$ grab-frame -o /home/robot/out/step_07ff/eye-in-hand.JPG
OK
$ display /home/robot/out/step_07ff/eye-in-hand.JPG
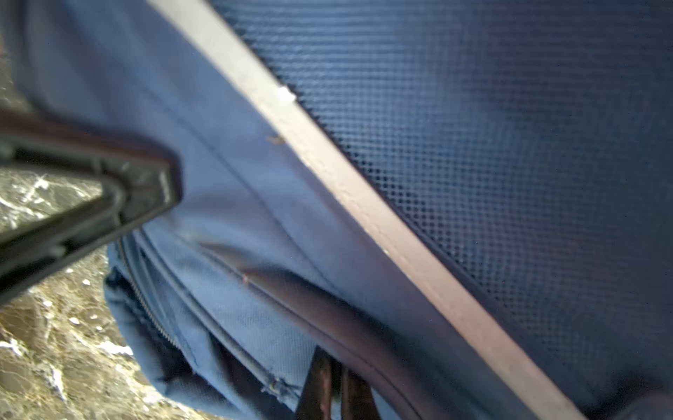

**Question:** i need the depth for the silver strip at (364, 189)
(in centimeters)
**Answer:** 6.3 centimetres.

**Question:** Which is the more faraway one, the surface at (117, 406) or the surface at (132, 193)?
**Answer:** The surface at (117, 406).

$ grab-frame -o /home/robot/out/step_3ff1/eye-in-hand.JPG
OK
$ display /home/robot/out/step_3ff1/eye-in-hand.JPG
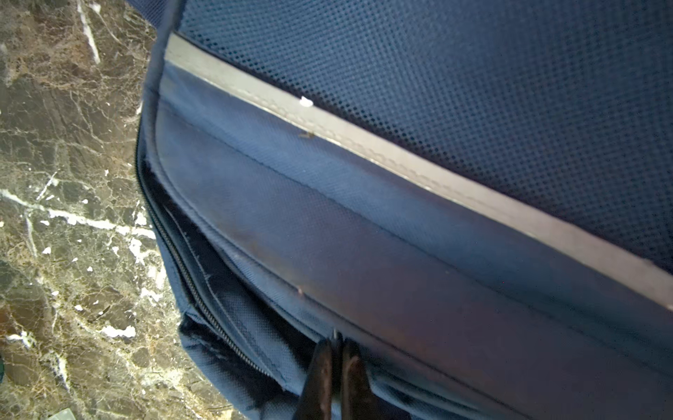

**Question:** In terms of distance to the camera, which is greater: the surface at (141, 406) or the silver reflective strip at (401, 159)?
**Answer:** The surface at (141, 406).

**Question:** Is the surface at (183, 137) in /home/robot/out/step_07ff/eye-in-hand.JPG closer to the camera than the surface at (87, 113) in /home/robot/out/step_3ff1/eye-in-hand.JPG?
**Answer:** Yes.

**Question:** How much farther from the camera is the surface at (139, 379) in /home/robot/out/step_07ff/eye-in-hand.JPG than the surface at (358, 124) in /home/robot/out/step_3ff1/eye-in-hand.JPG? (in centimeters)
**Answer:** 12.1 centimetres.

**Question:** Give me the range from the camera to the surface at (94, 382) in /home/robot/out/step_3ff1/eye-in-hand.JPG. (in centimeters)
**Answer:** 20.2 centimetres.

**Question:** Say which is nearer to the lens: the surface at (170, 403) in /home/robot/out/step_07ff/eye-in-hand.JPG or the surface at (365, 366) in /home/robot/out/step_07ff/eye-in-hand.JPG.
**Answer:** The surface at (365, 366) in /home/robot/out/step_07ff/eye-in-hand.JPG.

